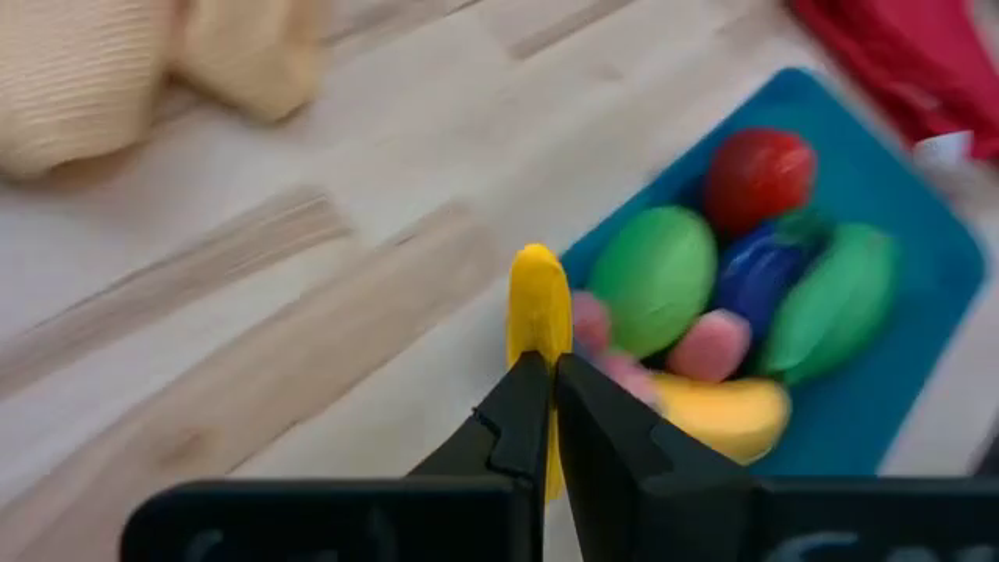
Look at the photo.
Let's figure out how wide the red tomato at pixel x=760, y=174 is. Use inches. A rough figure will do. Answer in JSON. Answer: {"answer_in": 2}
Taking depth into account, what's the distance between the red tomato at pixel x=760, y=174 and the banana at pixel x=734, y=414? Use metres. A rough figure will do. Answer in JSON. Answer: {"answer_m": 0.11}
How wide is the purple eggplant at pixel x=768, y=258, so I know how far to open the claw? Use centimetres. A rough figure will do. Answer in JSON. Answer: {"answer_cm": 3}
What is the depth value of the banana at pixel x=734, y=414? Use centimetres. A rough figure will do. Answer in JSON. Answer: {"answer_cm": 21}
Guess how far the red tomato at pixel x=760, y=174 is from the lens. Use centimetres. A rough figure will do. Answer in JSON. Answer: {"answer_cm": 24}
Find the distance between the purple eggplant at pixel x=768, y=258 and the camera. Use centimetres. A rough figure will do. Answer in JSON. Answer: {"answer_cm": 23}
